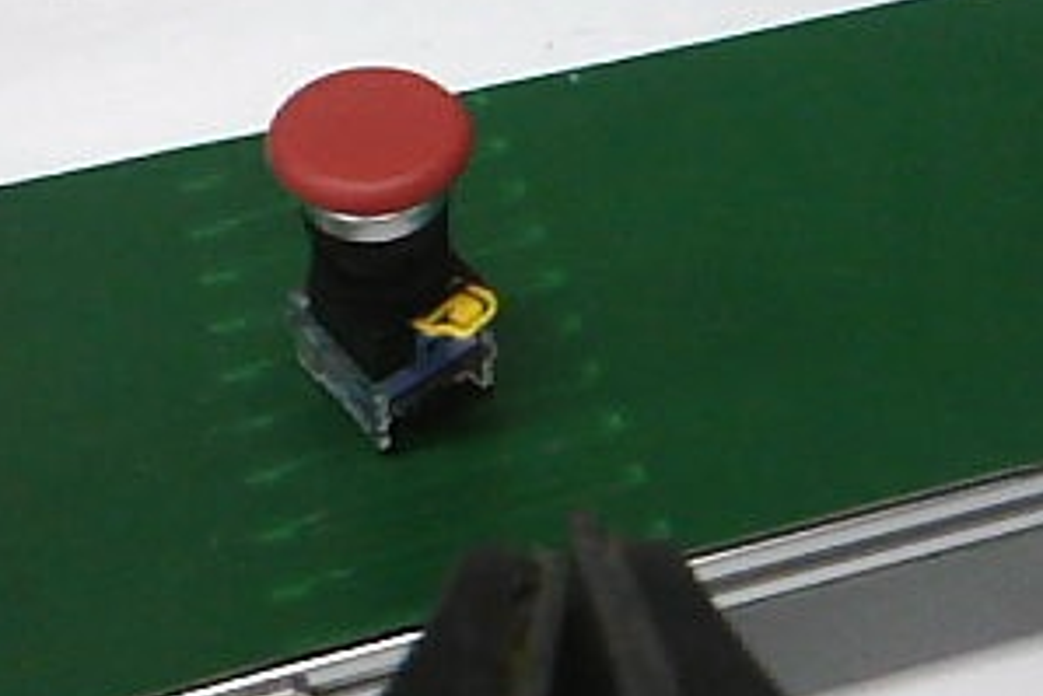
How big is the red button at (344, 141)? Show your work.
Actual size ~ 3.7 cm
Edge pixels: (267, 141), (470, 141)
Size in pixels = 470 - 267 = 203 px
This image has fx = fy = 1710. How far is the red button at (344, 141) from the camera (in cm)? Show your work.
Depth = focal length * actual size / size in pixels = 1710 * 3.7 / 203 = 31.2 cm
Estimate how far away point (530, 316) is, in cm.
38.4
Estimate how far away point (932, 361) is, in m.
0.373
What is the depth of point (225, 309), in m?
0.386
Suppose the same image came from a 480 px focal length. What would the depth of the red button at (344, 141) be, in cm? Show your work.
Depth = focal length * actual size / size in pixels = 480 * 3.7 / 203 = 8.7 cm
